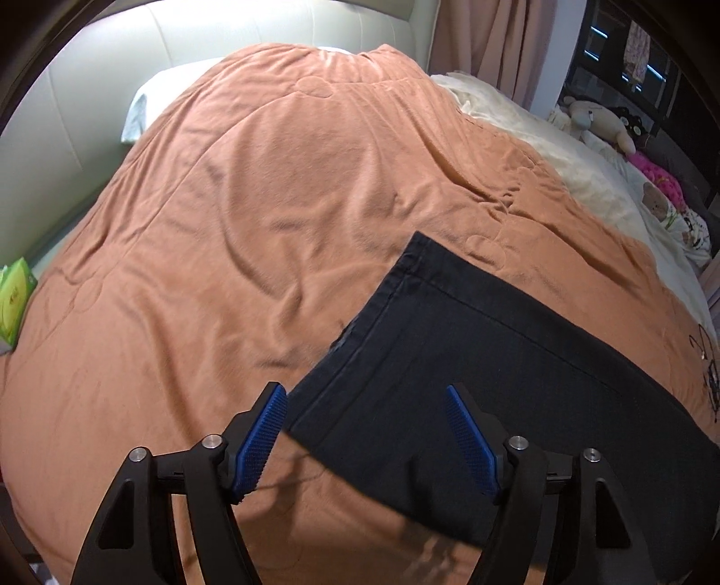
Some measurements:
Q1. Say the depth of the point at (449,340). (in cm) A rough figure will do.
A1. 22 centimeters.

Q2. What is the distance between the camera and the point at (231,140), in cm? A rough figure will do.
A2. 24 centimeters.

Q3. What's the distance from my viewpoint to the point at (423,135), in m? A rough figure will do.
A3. 0.37 meters.

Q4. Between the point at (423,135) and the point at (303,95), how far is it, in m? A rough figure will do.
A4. 0.20 meters.

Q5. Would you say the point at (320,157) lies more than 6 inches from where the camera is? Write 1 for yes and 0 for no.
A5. 1

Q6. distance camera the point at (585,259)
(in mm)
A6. 316 millimeters.

